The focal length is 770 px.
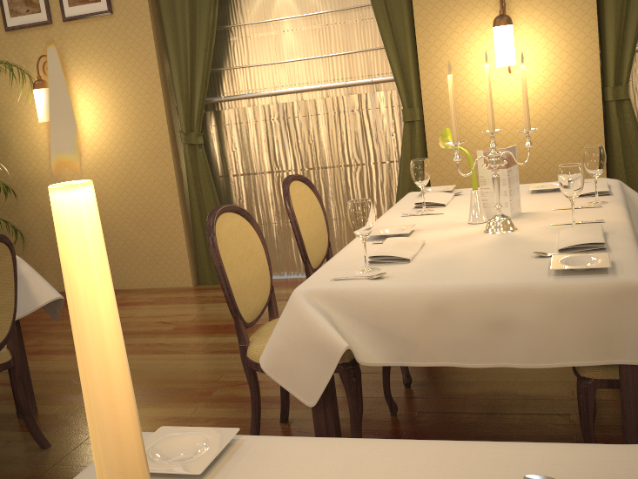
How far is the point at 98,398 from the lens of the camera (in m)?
0.29

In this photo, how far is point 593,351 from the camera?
6.92ft

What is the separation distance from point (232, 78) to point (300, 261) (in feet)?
4.60

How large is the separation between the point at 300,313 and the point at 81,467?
1.35 metres

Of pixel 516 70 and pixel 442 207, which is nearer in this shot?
pixel 442 207

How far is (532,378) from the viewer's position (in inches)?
131

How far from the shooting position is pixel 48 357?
4.50 metres

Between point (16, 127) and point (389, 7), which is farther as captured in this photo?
point (16, 127)

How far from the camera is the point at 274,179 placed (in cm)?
554

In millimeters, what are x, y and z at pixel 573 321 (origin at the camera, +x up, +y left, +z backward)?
(-224, -694, -2100)

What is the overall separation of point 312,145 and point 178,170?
3.31ft

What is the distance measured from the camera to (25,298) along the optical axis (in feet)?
11.4

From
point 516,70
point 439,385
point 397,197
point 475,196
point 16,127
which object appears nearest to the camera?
point 475,196

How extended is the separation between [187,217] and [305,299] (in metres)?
3.54

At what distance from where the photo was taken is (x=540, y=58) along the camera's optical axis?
4.63 metres

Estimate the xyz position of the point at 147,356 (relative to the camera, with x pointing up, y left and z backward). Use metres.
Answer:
(-0.64, 0.94, -4.28)

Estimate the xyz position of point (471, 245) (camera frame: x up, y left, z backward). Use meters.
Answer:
(-0.02, -0.52, -2.63)

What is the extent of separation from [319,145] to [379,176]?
19.0 inches

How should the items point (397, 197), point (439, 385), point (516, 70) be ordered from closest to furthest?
point (439, 385) < point (516, 70) < point (397, 197)

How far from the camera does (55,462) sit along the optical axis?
3.13 metres

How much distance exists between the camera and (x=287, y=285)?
5.43m

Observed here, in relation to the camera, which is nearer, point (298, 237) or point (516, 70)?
point (298, 237)

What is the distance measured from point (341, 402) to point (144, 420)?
877 mm
